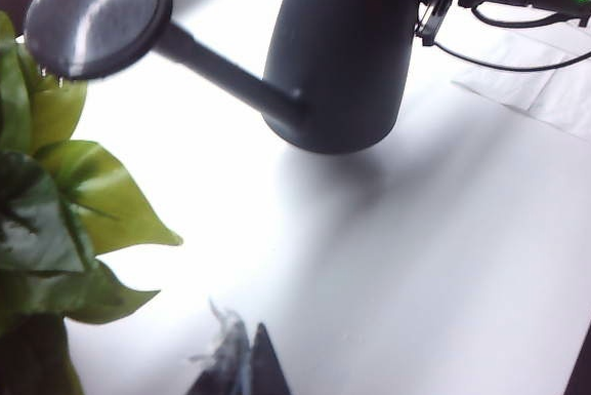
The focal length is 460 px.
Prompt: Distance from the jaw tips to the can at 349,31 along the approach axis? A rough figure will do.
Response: 29 centimetres

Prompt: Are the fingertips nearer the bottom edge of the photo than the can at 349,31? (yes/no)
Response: yes

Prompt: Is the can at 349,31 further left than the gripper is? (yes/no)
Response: no

